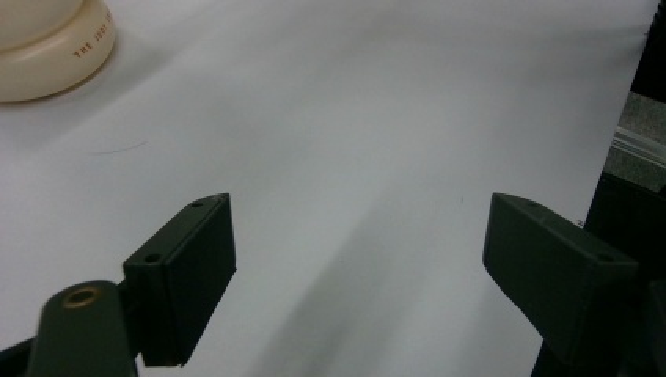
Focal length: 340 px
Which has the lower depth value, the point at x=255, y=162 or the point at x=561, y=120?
The point at x=255, y=162.
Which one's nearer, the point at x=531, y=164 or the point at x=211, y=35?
The point at x=531, y=164.
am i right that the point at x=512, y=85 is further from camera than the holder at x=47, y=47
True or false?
True.
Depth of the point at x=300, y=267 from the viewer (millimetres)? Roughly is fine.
156 mm.
